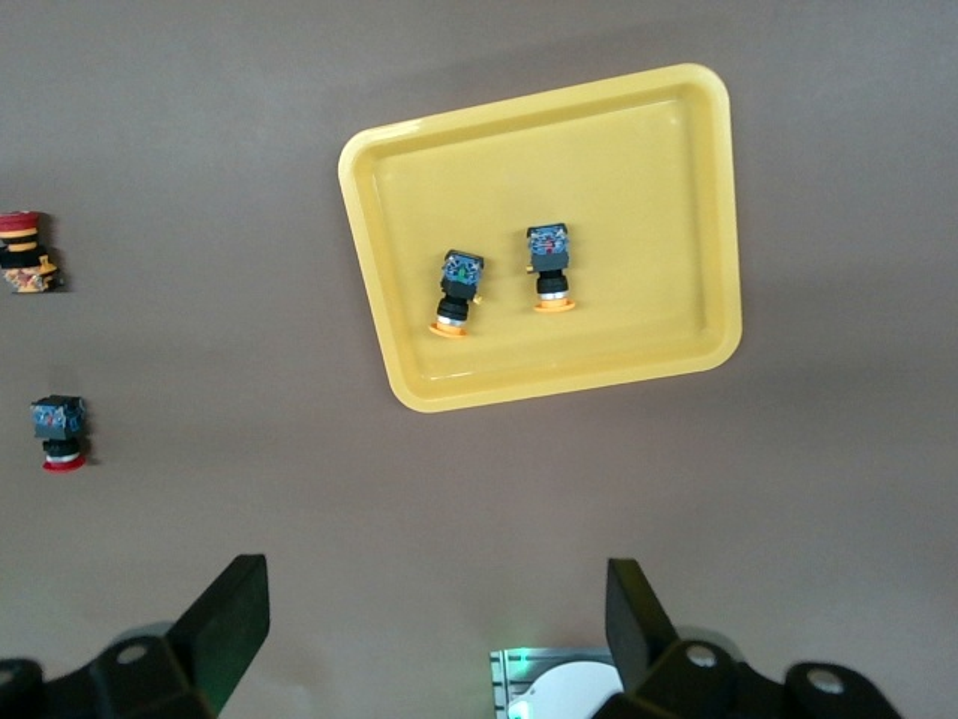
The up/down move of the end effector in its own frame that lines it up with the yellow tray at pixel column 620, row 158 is 19.9 centimetres up.
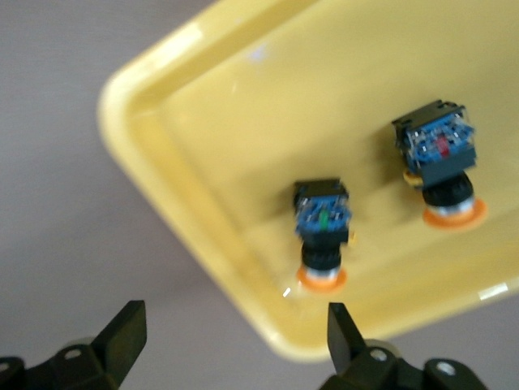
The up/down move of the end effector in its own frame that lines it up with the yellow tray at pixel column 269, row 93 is 12.0 centimetres up.
